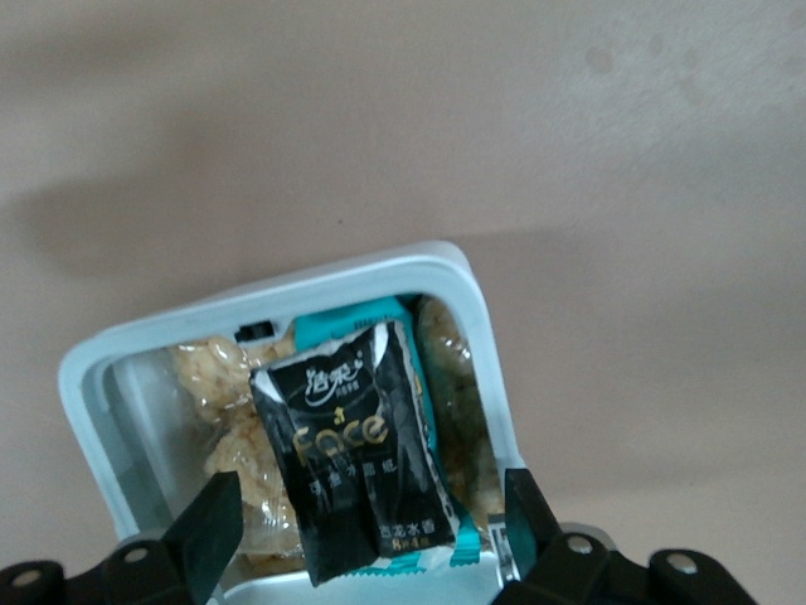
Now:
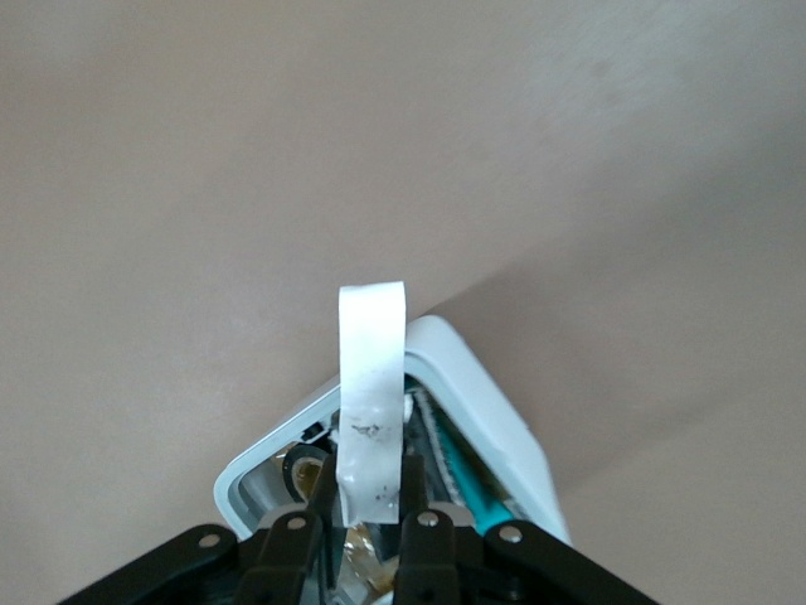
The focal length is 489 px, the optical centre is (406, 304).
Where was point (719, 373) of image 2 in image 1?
[736, 438]
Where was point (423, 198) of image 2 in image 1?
[498, 85]
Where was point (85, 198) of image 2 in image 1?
out of view
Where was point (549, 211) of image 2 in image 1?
[644, 170]
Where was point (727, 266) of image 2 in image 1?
out of view
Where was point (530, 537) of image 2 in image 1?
on the gripper
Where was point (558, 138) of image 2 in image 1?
[699, 81]
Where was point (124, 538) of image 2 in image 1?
out of view
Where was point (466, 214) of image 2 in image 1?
[542, 131]
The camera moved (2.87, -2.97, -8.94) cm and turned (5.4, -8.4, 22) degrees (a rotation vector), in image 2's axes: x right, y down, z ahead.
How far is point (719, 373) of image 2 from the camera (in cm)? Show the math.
In image 1: (736, 438)
Lens distortion: small
Corrected for the turn = (736, 438) rotated by (-5.4, 8.4, -22) degrees = (901, 338)
Disparity in x = 901 - 719 = 182 px
Pixels from centre = 901 - 406 = 495 px
Depth = (focal length × move right - pixels from centre × move ahead) / disparity = (489 × 2.87 - 495 × (-8.94)) / 182 = (1403.43 - (-4425.3)) / 182 = 5828.73 / 182 = 32.0 cm
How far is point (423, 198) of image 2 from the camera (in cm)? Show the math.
In image 1: (498, 85)
Lens distortion: small
Corrected for the turn = (498, 85) rotated by (-5.4, 8.4, -22) degrees = (487, 101)
Disparity in y = 101 - 198 = -97 px
Pixels from centre = 101 - 304 = -203 px
Depth = (focal length × move down - pixels from centre × move ahead) / disparity = (489 × (-2.97) - (-203) × (-8.94)) / (-97) = (-1452.33 - 1814.82) / (-97) = -3267.15 / (-97) = 33.7 cm
